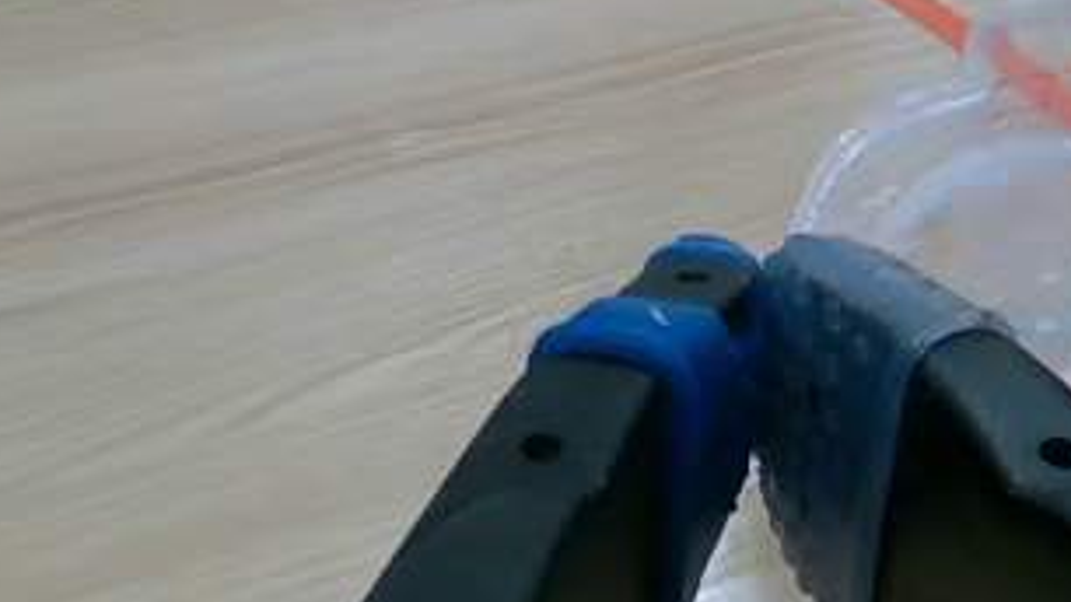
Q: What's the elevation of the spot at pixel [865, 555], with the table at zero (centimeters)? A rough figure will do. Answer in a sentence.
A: The spot at pixel [865, 555] is 14 centimeters above the table.
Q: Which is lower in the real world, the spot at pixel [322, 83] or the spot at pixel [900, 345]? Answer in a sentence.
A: The one that's lower is the spot at pixel [322, 83].
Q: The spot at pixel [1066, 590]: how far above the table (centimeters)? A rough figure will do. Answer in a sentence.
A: Measured up from the table, the spot at pixel [1066, 590] is at 16 centimeters.
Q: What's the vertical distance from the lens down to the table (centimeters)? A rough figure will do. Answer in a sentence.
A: The camera is 22 centimeters above the table.
